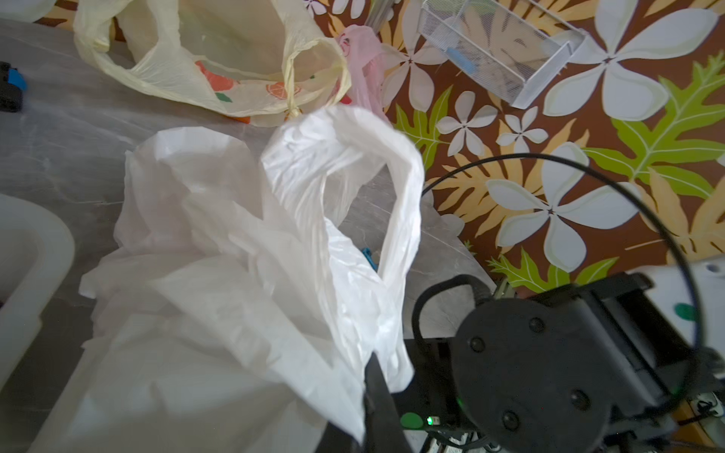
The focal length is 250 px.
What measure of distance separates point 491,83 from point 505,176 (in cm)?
20.8

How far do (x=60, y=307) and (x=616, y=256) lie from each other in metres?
0.837

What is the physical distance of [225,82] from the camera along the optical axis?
0.390 m

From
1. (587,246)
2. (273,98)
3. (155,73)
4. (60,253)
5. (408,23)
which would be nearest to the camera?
(60,253)

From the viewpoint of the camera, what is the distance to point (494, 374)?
4.17 inches

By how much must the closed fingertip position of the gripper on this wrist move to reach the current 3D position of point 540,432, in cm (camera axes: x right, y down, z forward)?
(6.8, 2.3, 0.1)

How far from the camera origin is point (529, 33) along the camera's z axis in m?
0.527

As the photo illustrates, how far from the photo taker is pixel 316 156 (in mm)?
101

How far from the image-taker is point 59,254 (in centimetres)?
14.5

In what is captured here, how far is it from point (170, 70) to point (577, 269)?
2.639 feet

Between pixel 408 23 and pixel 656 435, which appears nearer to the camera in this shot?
pixel 656 435

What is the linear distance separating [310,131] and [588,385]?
5.58 inches

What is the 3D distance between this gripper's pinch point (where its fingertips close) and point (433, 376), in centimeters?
9.9

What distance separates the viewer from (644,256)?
1.632 ft

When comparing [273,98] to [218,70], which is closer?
[273,98]

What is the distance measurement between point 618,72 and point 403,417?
65.4 centimetres

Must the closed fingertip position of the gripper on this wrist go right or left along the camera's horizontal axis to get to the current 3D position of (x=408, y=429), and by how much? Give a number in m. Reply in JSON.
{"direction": "right", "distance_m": 0.032}

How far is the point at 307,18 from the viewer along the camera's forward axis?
14.11 inches

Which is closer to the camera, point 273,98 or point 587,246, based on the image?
point 273,98

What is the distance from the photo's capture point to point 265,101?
1.295 feet

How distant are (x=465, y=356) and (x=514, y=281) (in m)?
0.663

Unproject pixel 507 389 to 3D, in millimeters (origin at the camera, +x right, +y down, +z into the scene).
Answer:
(60, 63, 103)

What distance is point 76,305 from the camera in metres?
0.213

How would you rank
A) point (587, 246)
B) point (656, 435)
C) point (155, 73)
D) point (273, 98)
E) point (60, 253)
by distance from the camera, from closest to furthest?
point (656, 435)
point (60, 253)
point (155, 73)
point (273, 98)
point (587, 246)

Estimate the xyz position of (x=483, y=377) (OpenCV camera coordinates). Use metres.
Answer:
(0.052, 0.060, 0.107)

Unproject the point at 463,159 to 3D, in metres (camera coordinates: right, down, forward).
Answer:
(0.272, -0.160, 0.673)

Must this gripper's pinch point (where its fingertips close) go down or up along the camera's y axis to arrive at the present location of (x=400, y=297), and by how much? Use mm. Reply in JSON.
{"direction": "up", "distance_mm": 20}
